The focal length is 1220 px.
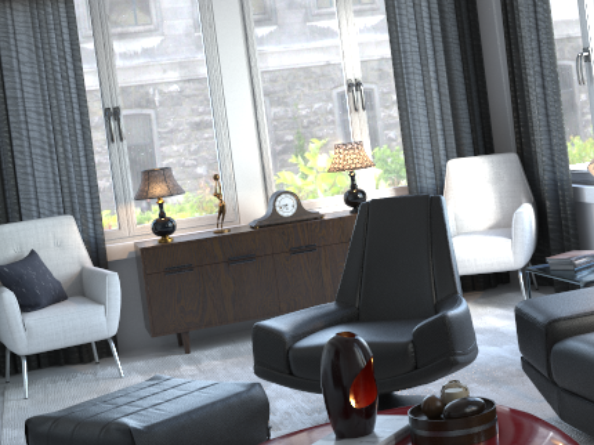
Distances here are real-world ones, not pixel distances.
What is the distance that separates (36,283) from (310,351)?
2.23 m

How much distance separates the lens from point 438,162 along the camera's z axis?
7.29 meters

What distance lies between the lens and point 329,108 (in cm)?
730

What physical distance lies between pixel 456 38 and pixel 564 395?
140 inches

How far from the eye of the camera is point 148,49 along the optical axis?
278 inches

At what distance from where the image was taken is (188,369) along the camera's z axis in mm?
6302

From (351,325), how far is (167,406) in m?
1.17

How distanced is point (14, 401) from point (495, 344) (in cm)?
234

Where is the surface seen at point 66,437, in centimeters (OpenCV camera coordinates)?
(-70, 65, 390)

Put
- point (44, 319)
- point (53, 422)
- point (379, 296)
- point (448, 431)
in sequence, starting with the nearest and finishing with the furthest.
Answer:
point (448, 431) → point (53, 422) → point (379, 296) → point (44, 319)

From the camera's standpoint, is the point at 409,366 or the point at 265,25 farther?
the point at 265,25

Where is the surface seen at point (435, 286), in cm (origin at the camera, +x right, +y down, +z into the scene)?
(56, 26, 495)

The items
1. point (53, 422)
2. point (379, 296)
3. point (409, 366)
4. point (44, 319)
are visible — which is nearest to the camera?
point (53, 422)

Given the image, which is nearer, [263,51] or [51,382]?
[51,382]

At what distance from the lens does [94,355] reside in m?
6.83

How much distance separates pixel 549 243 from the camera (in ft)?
23.3

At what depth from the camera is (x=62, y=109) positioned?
6862 millimetres

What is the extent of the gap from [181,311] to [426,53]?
2099 mm

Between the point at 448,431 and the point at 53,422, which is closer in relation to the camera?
the point at 448,431

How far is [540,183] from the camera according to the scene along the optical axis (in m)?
7.08

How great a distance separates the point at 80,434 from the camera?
3.86 metres

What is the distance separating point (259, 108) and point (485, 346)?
7.08 ft

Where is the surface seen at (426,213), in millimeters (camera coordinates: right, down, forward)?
(534, -37, 5050)
